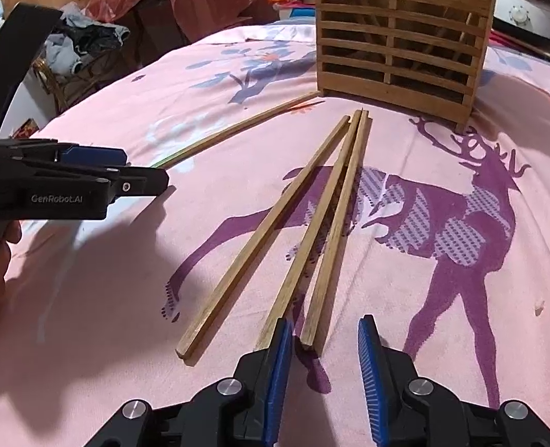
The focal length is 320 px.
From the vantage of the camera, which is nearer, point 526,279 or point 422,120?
point 526,279

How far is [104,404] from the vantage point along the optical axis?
0.112m

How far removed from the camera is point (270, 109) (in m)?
0.265

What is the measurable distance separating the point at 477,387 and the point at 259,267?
11.1 centimetres

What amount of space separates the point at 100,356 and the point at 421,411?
0.463ft

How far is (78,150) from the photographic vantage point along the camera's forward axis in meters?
0.205

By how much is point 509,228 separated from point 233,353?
0.505 feet

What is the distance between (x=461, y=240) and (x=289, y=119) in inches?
6.51

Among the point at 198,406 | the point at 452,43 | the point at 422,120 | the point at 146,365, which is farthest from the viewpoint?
the point at 422,120

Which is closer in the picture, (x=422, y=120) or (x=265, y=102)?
(x=422, y=120)

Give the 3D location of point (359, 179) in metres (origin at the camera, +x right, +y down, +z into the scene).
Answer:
(0.051, -0.027, 0.185)

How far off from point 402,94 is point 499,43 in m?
0.630

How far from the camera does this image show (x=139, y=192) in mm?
187

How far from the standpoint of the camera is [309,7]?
81.2 cm

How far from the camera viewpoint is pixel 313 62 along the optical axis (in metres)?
0.328

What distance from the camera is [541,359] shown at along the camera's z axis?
0.288 ft

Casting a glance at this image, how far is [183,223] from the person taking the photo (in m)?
0.180

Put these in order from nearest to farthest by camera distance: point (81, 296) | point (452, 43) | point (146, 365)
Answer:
point (146, 365) < point (81, 296) < point (452, 43)

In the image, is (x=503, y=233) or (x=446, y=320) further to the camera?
(x=503, y=233)

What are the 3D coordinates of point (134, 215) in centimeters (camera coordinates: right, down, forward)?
(-9.3, -0.6, 19.4)

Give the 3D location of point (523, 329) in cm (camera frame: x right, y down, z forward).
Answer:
(10.6, 4.5, 9.9)

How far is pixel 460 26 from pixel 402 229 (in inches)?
6.36

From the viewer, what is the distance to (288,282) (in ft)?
0.457
